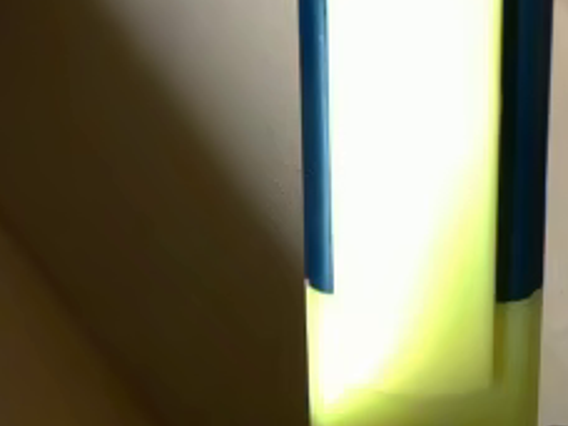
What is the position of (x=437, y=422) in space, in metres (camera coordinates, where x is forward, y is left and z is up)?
(0.073, -0.014, -0.019)

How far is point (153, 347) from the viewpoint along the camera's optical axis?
19.0cm

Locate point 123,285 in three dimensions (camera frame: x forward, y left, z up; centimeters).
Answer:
(19.0, 3.5, -1.6)

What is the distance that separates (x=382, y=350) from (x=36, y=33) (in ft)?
0.466

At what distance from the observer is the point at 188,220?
0.185 metres

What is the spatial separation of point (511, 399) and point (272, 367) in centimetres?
11.6

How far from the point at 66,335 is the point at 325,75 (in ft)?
0.451

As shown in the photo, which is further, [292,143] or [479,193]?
[292,143]

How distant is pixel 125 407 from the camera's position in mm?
190

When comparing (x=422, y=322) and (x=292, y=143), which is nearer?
(x=422, y=322)

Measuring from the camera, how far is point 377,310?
0.072 metres

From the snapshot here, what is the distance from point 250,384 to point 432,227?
0.124 metres

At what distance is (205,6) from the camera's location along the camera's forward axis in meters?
0.179

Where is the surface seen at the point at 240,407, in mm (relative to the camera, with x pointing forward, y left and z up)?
(186, 9, -44)

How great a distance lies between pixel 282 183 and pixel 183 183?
0.88 inches

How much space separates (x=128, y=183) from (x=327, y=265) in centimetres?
12.1

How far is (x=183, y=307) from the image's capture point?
0.187 metres

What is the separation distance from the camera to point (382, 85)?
6.7 cm

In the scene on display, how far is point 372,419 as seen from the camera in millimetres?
75

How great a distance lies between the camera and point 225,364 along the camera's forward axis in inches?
7.32
